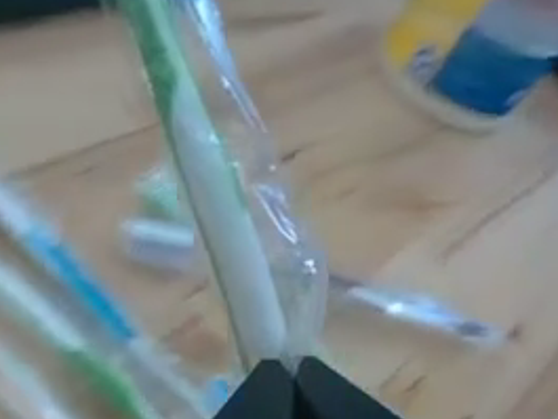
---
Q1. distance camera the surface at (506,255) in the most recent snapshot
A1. 16.5 inches.

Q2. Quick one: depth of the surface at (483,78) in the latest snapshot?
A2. 18.4 inches.

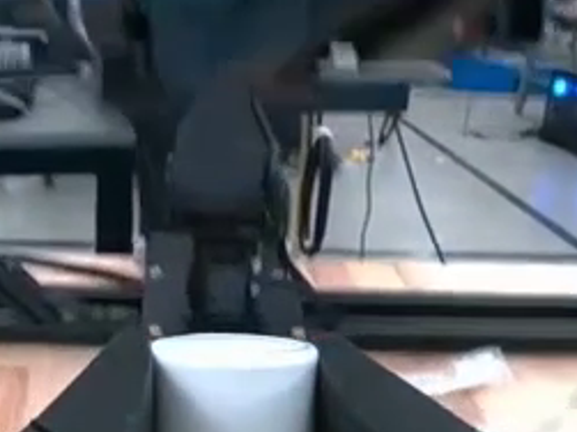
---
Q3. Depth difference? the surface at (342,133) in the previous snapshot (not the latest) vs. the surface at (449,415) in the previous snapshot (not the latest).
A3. 4.8 inches.

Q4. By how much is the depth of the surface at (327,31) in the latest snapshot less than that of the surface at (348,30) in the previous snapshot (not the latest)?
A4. 14.5 inches.

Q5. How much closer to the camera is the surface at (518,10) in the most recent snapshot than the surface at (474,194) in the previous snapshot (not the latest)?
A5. 8.2 inches.

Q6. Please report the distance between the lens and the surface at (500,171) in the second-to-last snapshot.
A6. 19.0 inches.

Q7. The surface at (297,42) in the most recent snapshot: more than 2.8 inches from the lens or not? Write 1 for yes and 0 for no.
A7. 1

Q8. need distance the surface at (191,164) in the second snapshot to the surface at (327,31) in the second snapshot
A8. 10.0 inches.

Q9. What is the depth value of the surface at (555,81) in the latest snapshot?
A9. 194.8 inches.

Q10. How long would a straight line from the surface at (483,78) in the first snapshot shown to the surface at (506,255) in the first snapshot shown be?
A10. 4.8 inches.

